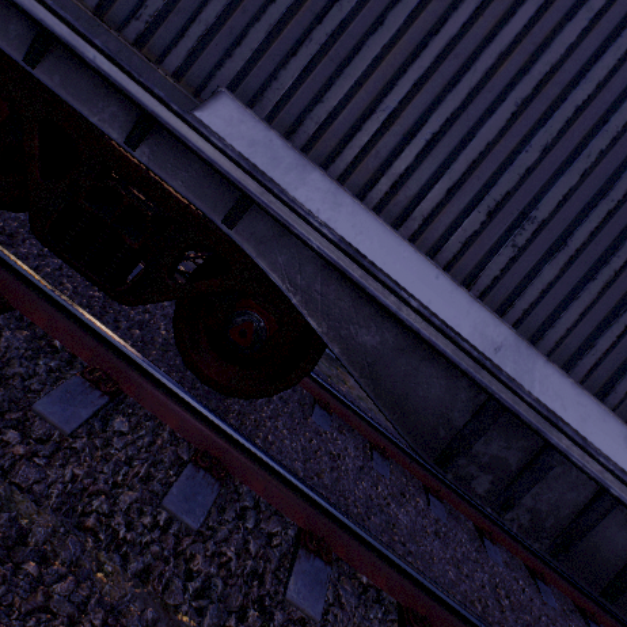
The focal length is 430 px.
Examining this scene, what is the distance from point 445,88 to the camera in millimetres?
2413

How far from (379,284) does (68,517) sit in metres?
1.76

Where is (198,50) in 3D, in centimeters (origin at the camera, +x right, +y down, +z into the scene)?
(-66, -154, 245)

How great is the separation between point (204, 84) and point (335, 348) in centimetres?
173

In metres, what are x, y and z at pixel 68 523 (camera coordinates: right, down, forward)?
(-0.99, 0.84, 1.95)

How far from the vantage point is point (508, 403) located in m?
2.48

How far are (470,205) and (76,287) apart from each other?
2.83 metres

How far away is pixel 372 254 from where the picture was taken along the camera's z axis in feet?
7.93

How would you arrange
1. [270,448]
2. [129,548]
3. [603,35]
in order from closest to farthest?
[129,548] → [603,35] → [270,448]

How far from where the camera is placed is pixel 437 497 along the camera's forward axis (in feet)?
15.6

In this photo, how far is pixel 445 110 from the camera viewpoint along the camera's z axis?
242 centimetres

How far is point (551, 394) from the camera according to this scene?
2.53m

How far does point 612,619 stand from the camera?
5.14m

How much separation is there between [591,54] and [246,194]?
7.24ft

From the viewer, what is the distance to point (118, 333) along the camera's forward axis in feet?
10.4

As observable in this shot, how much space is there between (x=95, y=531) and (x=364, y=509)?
211 centimetres

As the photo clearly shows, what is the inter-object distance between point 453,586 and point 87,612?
110 inches

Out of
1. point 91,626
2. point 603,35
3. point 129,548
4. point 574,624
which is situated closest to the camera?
point 91,626

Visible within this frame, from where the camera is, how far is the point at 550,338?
2618 millimetres

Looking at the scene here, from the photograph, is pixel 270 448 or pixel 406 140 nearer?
pixel 406 140

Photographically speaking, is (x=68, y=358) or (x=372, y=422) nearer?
(x=68, y=358)

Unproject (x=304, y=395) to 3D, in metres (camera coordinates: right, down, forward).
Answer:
(-0.07, 0.84, 4.74)

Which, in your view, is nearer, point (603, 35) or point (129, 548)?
point (129, 548)
